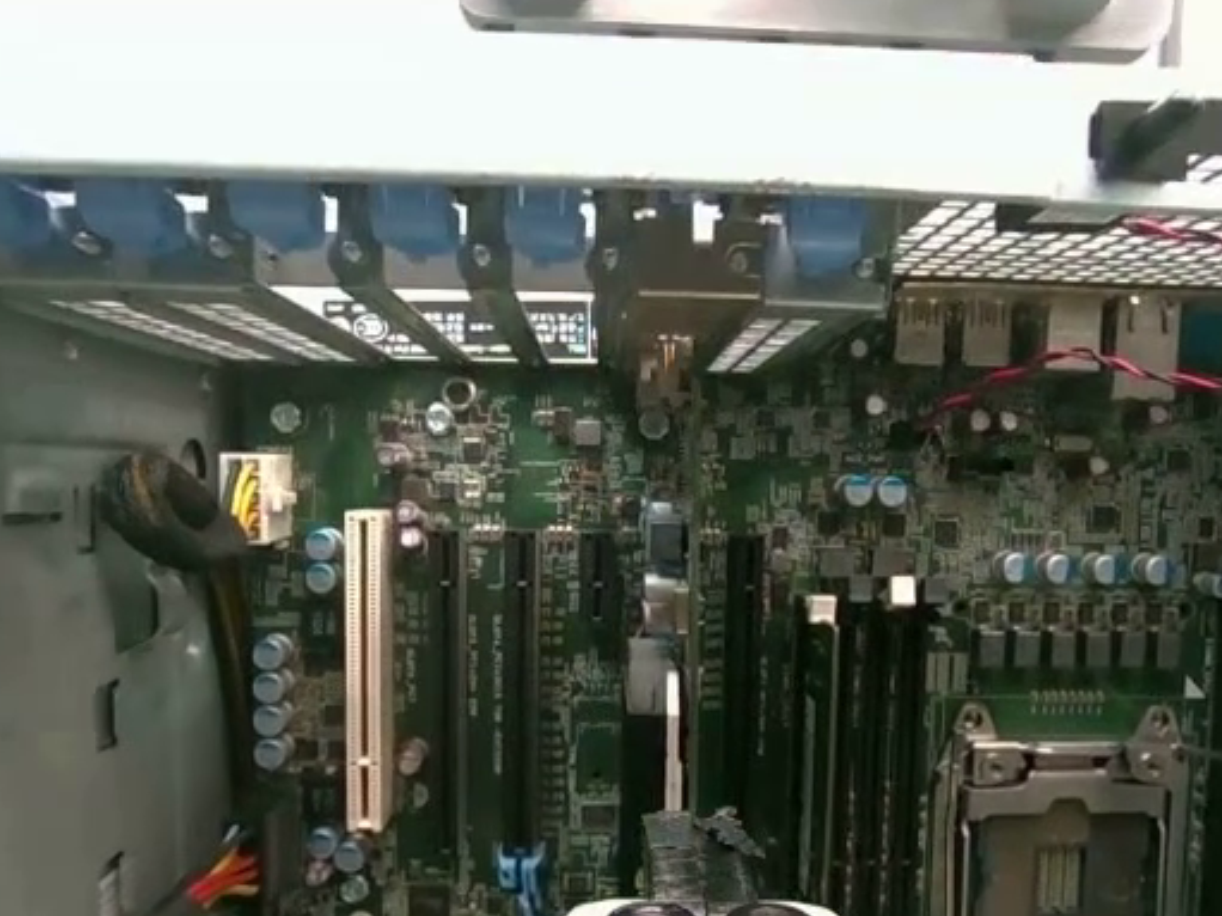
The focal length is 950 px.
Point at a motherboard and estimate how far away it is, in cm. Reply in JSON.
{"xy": [823, 606], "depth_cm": 24.6}
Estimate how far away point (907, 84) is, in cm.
10.8
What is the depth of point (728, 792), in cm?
26.5
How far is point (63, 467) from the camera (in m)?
0.182
